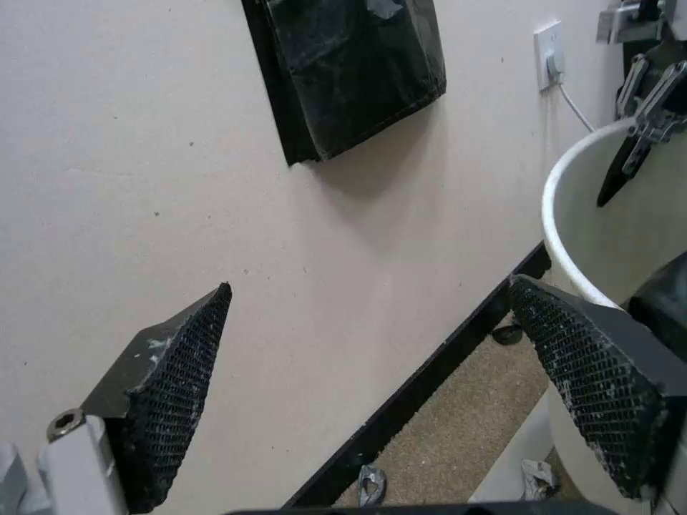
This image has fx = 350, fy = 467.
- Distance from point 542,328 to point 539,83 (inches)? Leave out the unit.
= 31.2
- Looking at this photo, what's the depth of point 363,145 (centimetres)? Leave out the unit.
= 54.0
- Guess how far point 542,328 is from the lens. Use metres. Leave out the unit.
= 0.107
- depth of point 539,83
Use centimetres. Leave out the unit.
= 74.5
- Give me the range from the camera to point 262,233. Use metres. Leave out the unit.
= 0.478
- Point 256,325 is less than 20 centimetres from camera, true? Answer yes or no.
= no
